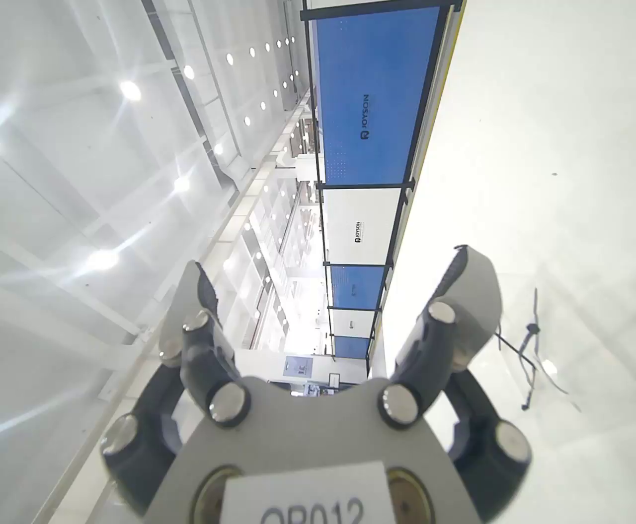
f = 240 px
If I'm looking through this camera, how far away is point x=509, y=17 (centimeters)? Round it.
~20 cm
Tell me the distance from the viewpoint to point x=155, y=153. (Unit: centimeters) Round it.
~302 cm
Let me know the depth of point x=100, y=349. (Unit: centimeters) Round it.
~264 cm
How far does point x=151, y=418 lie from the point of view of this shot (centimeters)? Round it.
~7 cm
